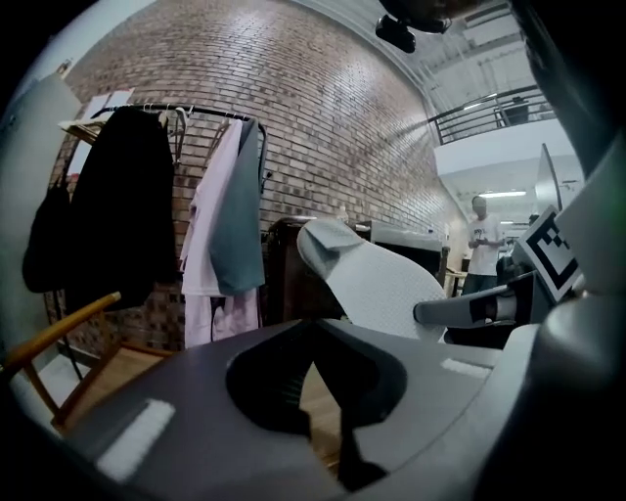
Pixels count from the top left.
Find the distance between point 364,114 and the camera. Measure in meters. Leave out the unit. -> 1.145
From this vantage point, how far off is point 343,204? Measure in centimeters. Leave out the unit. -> 104.7
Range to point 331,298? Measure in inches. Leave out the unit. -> 18.5
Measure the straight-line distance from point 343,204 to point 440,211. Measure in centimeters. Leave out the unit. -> 239.4
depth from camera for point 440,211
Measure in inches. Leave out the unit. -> 84.9
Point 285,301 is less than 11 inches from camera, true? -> No
